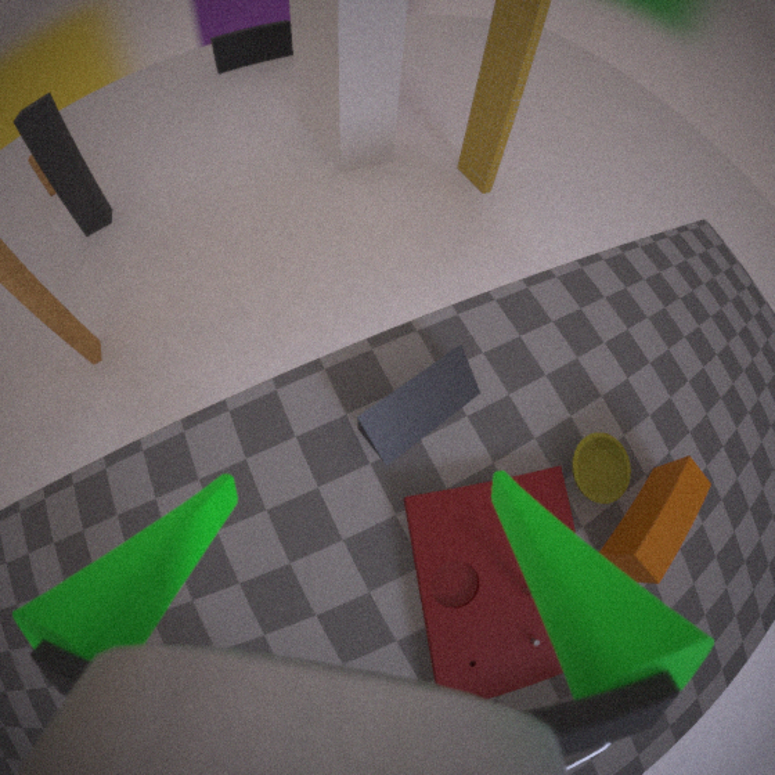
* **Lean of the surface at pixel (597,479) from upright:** 90°
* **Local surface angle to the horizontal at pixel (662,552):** 0°
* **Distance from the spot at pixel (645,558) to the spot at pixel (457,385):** 221 mm
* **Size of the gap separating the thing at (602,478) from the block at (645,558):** 21 mm
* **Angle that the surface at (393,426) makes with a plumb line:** 49°
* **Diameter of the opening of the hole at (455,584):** 39 mm
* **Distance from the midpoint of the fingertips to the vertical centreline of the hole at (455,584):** 92 mm
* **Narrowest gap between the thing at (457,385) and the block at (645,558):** 187 mm
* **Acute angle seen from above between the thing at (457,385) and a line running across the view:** 38°
